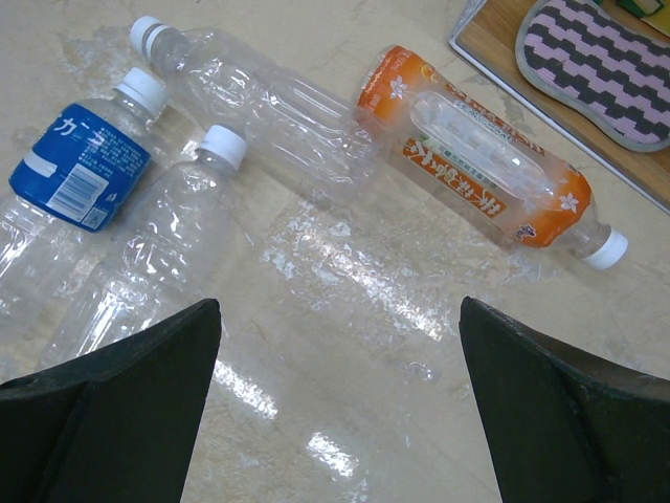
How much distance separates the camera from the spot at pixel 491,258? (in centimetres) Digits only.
33.2
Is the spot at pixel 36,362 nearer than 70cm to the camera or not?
yes
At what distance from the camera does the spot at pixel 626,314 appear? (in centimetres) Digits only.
33.2
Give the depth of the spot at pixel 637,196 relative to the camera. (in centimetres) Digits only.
34.3
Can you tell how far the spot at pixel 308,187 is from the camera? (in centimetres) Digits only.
33.0
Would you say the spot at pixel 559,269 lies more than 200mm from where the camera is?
yes
